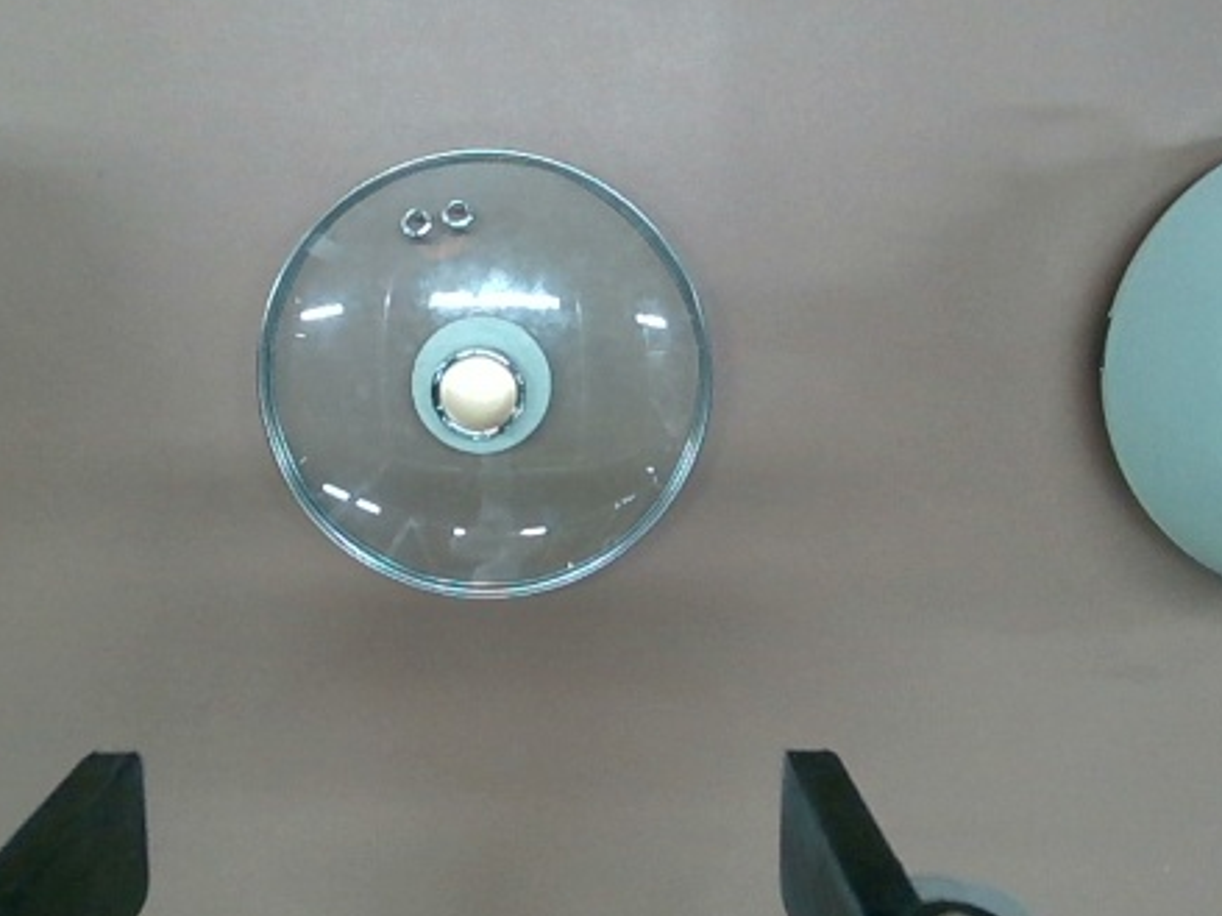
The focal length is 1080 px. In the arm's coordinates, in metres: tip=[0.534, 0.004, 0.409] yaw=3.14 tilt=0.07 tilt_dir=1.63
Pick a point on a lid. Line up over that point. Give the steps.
Lid: at (485, 354)
Where the gripper would land: (510, 379)
Error right in the image ≈ -0.011 m
Error up in the image ≈ 0.011 m
Image right, in the arm's axes = (cos(yaw), sin(yaw)) = (cos(3.14), sin(3.14)) = (-1.000, 0.002)
Image up, in the arm's axes = (-sin(yaw), cos(yaw)) = (-0.002, -1.000)
Move = error right × image right + error up × image up = -0.011 × (-1.000, 0.002) + 0.011 × (-0.002, -1.000) = (0.011, -0.011) m
Goal = tip + move = (0.534, 0.004) + (0.011, -0.011) = (0.545, -0.007) m
Length of the move = √(0.011² + (-0.011)²) = 0.016 m
Already lined up (within 0.02 m)? 0.016 < 0.02, so yes
